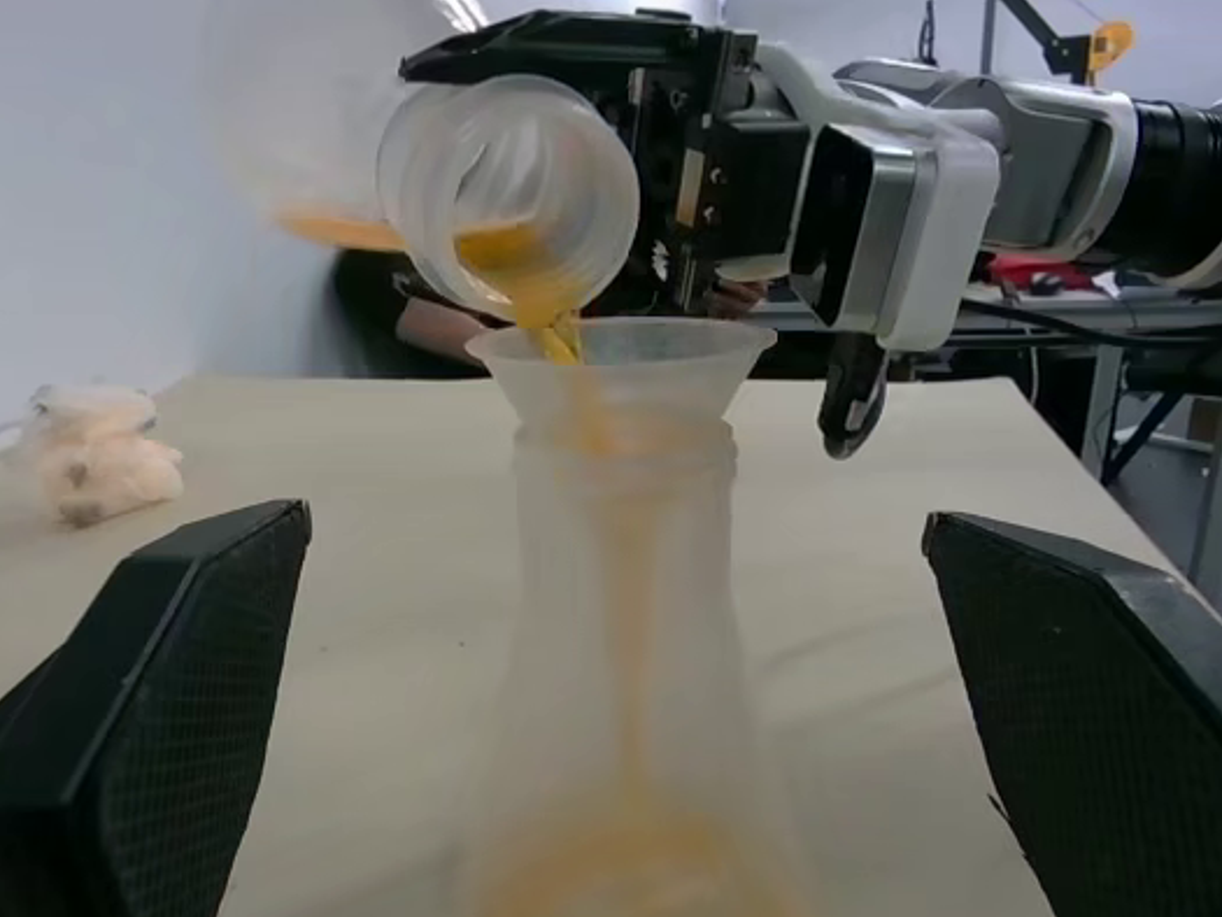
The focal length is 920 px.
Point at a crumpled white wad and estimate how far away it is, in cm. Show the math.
Location: (98, 466)
Edge pixels: (48, 388), (92, 525)
Span in the image = √((92 - 48)² + (525 - 388)²) = 144 px
Actual span ≈ 9.0 cm
Distance = focal length · actual span / span in the image = 920 · 9.0 / 144 = 57.5 cm
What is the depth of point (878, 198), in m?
0.190
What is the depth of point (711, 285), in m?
0.218
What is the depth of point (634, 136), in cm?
20.7
